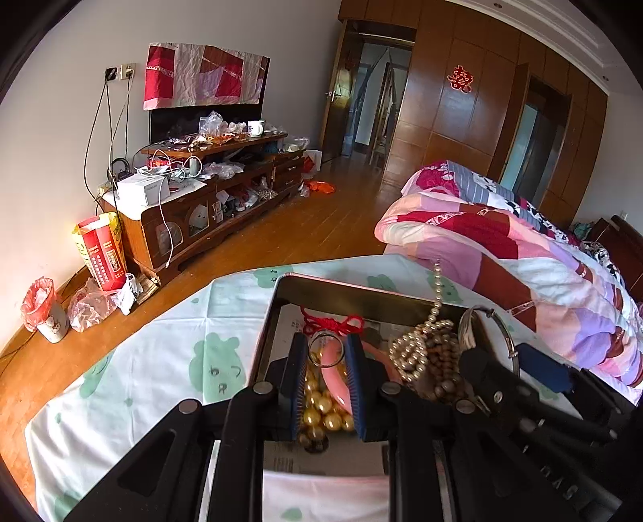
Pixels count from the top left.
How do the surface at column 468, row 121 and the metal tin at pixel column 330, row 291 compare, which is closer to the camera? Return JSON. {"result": "metal tin at pixel column 330, row 291"}
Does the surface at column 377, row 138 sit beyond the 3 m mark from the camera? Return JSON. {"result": true}
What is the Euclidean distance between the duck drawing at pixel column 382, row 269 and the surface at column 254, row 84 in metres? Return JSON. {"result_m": null}
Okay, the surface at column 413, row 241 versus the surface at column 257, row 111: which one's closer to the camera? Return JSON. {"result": "surface at column 413, row 241"}
